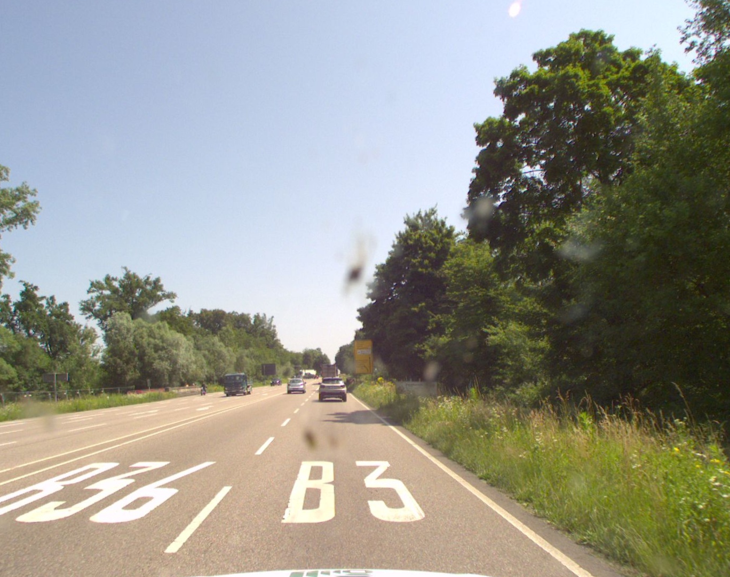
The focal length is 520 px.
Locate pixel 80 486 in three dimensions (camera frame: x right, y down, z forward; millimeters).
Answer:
(-4100, 2784, 6804)

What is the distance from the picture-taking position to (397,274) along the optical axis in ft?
178

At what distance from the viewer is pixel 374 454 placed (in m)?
9.76

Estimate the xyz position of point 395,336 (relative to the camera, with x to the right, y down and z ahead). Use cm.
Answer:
(290, 487, 5235)

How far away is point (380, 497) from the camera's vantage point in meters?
6.24

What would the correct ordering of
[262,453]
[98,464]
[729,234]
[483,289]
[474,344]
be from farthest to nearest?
[474,344] → [483,289] → [729,234] → [262,453] → [98,464]

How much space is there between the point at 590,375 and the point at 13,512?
21.8m

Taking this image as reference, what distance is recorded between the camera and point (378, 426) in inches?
600

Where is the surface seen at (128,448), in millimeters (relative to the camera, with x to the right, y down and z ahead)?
(-5223, 3450, 10641)

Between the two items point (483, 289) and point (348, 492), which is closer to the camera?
point (348, 492)

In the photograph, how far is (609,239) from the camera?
1541 centimetres

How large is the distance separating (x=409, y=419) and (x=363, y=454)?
23.0 feet

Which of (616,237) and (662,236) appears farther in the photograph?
(616,237)

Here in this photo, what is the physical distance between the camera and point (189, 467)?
8201 mm

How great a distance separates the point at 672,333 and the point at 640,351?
182 cm

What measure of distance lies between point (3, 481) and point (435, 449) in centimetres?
770

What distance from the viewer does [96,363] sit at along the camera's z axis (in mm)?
61076

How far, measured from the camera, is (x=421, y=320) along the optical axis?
51196 mm

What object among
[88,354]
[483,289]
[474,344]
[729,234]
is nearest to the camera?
[729,234]

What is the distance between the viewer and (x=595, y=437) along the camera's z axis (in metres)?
7.28

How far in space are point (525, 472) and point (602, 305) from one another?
11411 millimetres

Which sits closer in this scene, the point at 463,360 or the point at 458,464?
the point at 458,464

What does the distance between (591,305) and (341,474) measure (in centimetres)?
1287
